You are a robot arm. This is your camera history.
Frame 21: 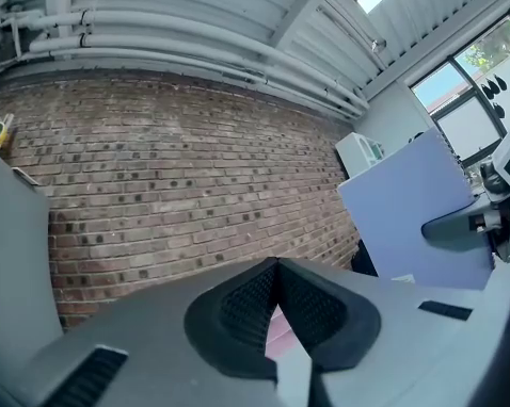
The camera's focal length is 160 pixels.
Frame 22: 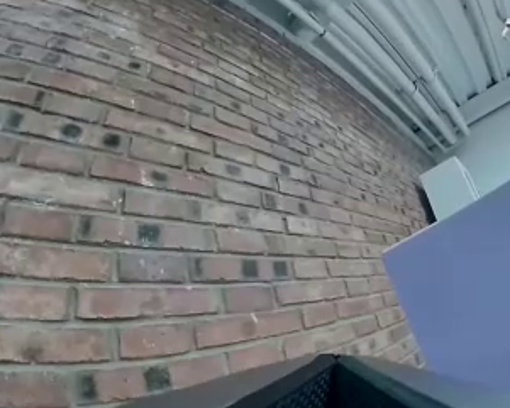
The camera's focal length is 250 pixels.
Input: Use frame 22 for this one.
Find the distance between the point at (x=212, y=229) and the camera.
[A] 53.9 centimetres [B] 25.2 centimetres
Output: [A] 53.9 centimetres
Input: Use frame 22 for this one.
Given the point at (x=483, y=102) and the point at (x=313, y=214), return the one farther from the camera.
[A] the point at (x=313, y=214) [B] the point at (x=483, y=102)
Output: [B] the point at (x=483, y=102)
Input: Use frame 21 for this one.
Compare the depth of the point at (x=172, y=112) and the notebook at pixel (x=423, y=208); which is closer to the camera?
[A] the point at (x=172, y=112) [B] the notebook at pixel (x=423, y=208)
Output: [B] the notebook at pixel (x=423, y=208)
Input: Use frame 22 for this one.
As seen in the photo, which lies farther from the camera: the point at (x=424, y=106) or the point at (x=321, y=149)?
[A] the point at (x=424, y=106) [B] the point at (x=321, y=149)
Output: [A] the point at (x=424, y=106)
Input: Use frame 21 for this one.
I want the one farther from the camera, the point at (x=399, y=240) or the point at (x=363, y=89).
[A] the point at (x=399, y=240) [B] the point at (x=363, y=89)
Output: [B] the point at (x=363, y=89)
